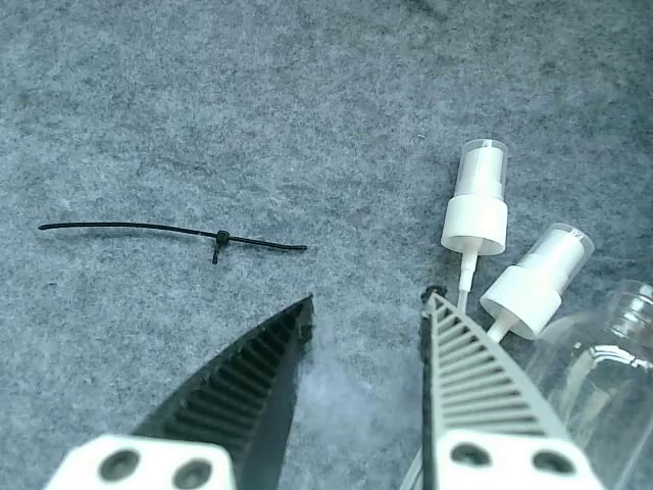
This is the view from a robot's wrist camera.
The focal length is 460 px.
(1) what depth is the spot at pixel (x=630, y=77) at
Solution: 19.4 cm
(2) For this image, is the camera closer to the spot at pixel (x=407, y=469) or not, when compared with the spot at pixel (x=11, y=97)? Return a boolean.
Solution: true
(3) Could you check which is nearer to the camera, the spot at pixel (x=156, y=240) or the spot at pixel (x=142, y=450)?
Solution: the spot at pixel (x=142, y=450)
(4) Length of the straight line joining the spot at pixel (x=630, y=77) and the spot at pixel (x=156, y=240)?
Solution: 21.0 cm
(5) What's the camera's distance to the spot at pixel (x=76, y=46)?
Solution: 21.3 cm
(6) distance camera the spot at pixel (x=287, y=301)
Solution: 18.2 cm
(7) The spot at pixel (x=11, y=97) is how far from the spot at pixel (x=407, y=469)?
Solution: 23.1 cm
